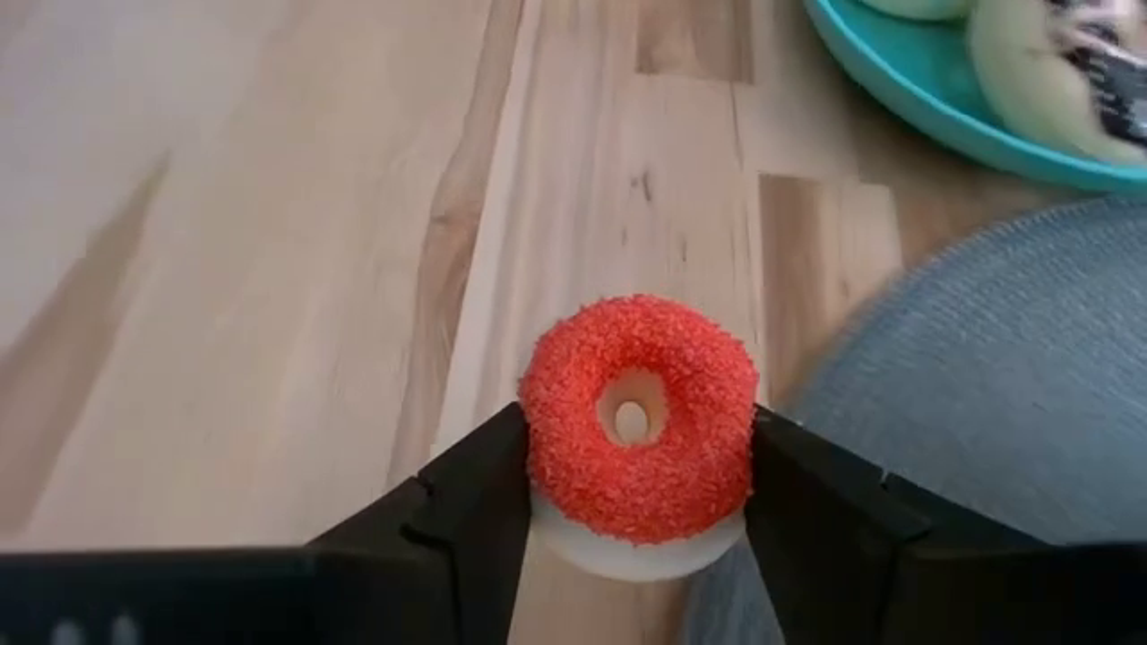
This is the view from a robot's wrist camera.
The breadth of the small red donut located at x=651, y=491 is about 3.7 cm.
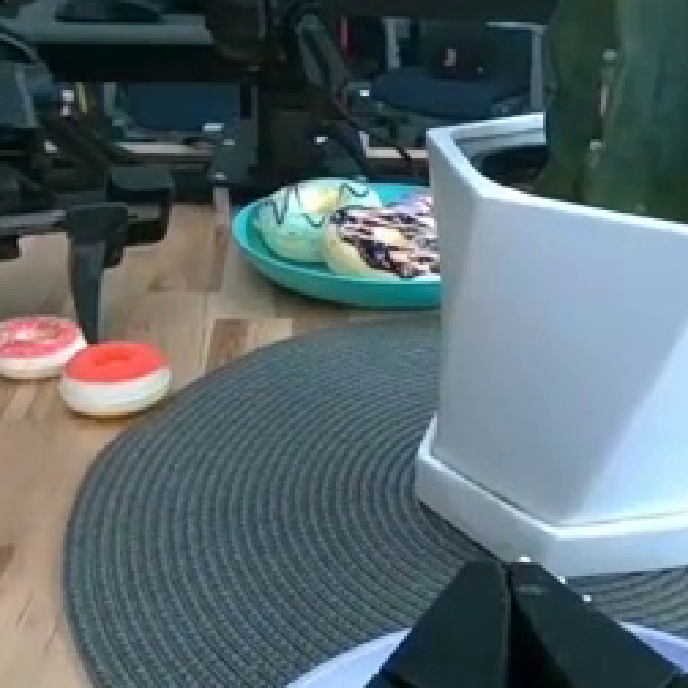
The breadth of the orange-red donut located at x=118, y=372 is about 5.0 cm.
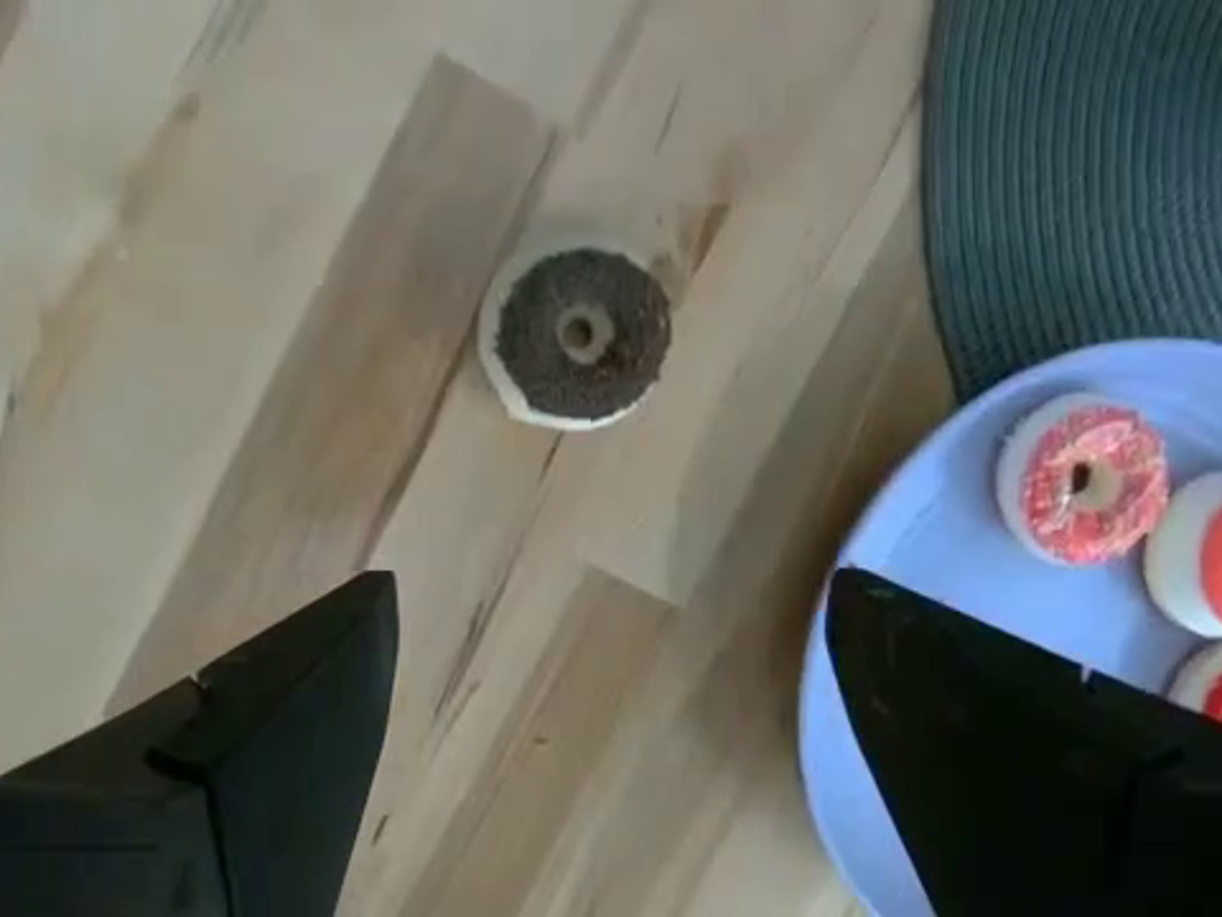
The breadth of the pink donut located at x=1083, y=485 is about 4.8 cm.
